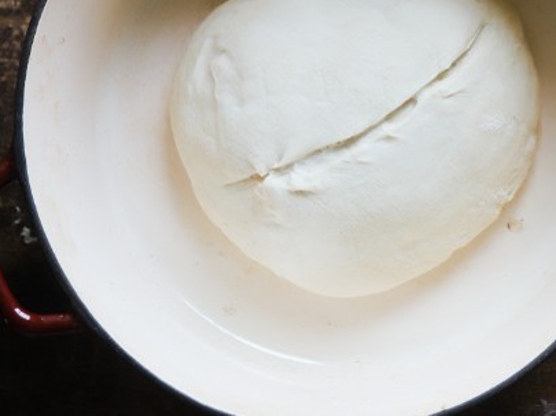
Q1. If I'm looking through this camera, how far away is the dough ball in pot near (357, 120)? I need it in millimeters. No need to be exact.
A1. Approximately 657 millimetres.

